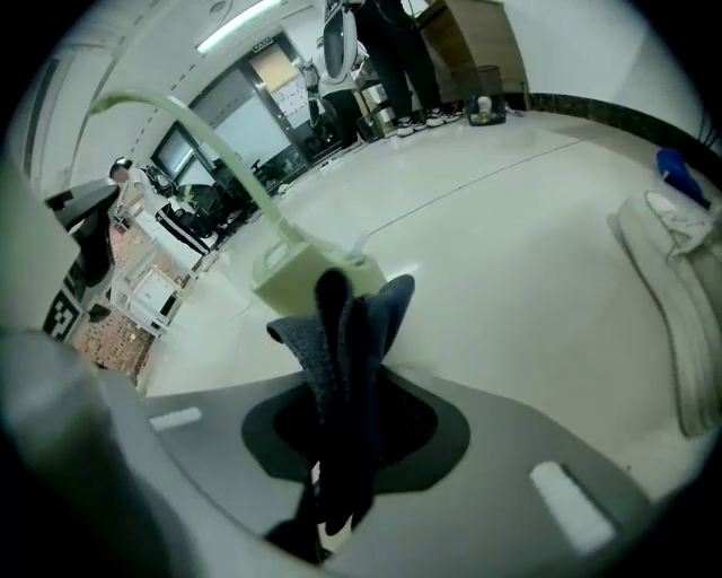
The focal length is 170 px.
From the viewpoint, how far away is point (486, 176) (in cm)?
25.9

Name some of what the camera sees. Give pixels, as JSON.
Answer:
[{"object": "hanging dark blue cloth", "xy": [345, 329]}]

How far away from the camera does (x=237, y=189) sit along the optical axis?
6.341 feet

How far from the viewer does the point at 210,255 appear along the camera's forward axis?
141.7 cm

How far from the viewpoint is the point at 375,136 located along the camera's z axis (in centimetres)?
135.8

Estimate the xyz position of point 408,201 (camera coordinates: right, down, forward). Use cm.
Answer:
(9.4, -16.3, 31.8)

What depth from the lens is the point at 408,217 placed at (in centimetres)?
28.3

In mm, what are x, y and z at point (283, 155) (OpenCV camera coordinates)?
(-1442, -2344, 2545)

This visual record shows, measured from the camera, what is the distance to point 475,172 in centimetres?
28.4

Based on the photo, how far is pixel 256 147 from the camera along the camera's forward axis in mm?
2324

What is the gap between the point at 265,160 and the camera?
8.295 feet

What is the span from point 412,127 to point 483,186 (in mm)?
1106
